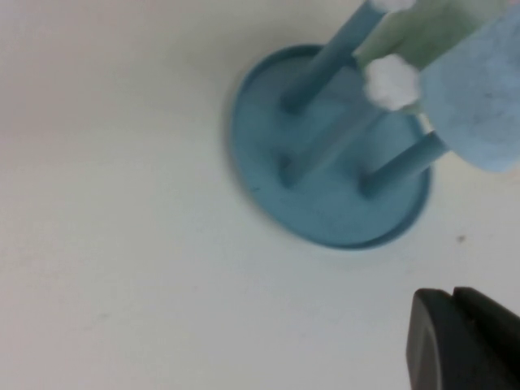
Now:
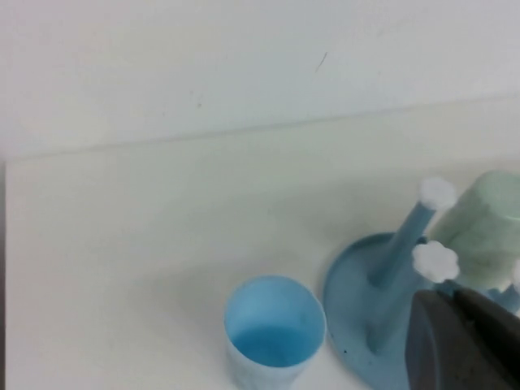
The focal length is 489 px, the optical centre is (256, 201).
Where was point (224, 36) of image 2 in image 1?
out of view
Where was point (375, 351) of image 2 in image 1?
[290, 187]
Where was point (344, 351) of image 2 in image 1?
[256, 188]
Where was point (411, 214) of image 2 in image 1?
[350, 20]
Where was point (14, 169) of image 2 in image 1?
out of view
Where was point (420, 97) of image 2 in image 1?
out of view
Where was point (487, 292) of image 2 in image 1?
[417, 121]
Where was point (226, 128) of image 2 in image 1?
out of view
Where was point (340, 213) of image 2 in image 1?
[251, 19]
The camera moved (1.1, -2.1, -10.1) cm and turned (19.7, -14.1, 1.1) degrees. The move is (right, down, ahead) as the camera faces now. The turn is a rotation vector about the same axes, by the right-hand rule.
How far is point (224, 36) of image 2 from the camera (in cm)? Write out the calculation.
Match in image 1: out of view, so can't triangulate
Depth ≈ 51.1 cm
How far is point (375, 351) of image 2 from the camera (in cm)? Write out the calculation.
Match in image 1: (290, 187)
Lens distortion: small
Without the rotation = (290, 187) rotated by (-19.7, 14.1, -1.1) degrees = (424, 363)
Disparity in x = 424 - 375 = 49 px
Pixels from centre = 424 - 256 = 168 px
Depth = (focal length * move right - pixels from centre * move ahead) / disparity = (489 * 1.1 - 168 * (-10.1)) / 49 = (537.9 - (-1696.8)) / 49 = 2234.7 / 49 = 45.6 cm
